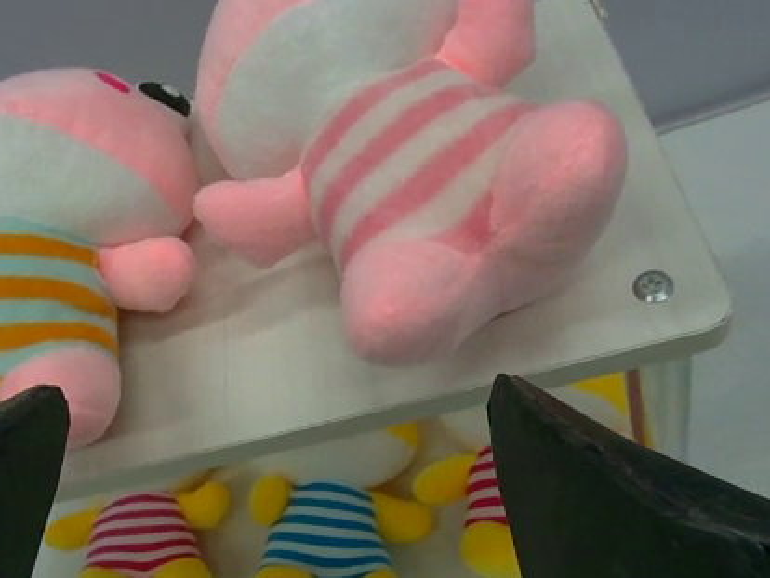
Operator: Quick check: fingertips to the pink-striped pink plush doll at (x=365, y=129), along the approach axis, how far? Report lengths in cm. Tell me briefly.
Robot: 10.6 centimetres forward.
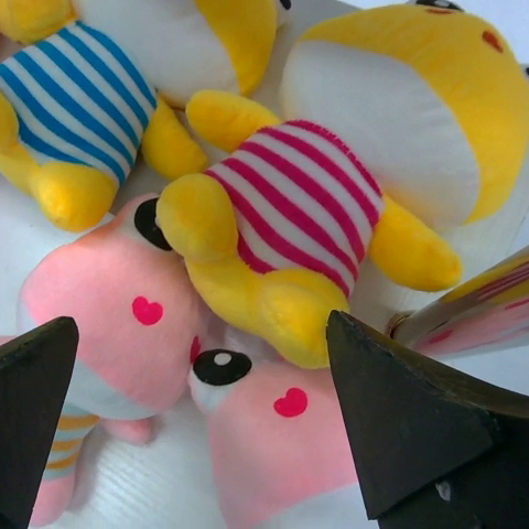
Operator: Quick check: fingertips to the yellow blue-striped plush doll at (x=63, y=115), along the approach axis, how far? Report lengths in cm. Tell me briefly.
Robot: 10.4 centimetres forward.
